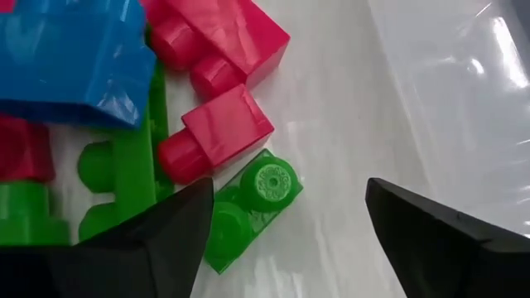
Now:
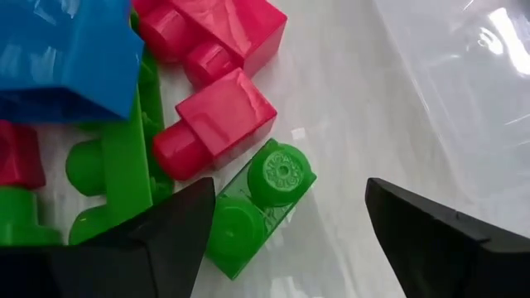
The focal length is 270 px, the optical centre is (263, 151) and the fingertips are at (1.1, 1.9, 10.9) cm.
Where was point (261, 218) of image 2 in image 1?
[249, 221]
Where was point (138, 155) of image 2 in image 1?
[145, 160]
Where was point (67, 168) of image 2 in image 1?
[78, 167]
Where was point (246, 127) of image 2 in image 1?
[245, 140]
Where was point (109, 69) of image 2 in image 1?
[124, 84]
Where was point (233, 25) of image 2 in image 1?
[241, 40]
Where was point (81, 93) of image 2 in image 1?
[100, 109]
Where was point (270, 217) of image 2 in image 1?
[258, 220]
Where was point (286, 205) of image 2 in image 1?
[273, 212]
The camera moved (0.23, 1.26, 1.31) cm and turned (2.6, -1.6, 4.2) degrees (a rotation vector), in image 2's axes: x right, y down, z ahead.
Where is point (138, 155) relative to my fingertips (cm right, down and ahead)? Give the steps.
Match in image 1: (145, 160)
Lens distortion: small
Corrected for the turn = (145, 160) rotated by (-2.6, 1.6, -4.2) degrees = (155, 180)
Parallax in y = 180 − 155 = 25 px
Pixels from centre = 180 − 151 = 29 px
Depth = (focal length × move down − pixels from centre × move ahead) / parallax = (270 × 1.26 − 29 × 1.31) / 25 = (340.2 − 37.99) / 25 = 302.21 / 25 = 12.1 cm
Right of the camera = (x − centre x) × depth / focal length = (138 − 263) × 12.1 / 270 = -5.6 cm
Down from the camera = (y − centre y) × depth / focal length = (155 − 151) × 12.1 / 270 = 0.2 cm
Offset = (right, down, depth) − fingertips = (-5.6, 0.2, 12.1) − (1.1, 1.9, 10.9) = (-6.7, -1.7, 1.2) cm
Between the fingers? no
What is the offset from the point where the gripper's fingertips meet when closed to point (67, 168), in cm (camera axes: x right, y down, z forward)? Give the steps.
Match in image 1: (78, 167)
Lens distortion: small
Corrected for the turn = (78, 167) rotated by (-2.6, 1.6, -4.2) degrees = (90, 192)
Parallax in y = 192 − 168 = 24 px
Pixels from centre = 192 − 151 = 41 px
Depth = (focal length × move down − pixels from centre × move ahead) / parallax = (270 × 1.26 − 41 × 1.31) / 24 = (340.2 − 53.71) / 24 = 286.49 / 24 = 11.9 cm
Right of the camera ≈ -8.8 cm
Down from the camera ≈ 0.8 cm
Offset = (right, down, depth) − fingertips = (-8.8, 0.8, 11.9) − (1.1, 1.9, 10.9) = (-9.9, -1.1, 1.0) cm
Between the fingers? no
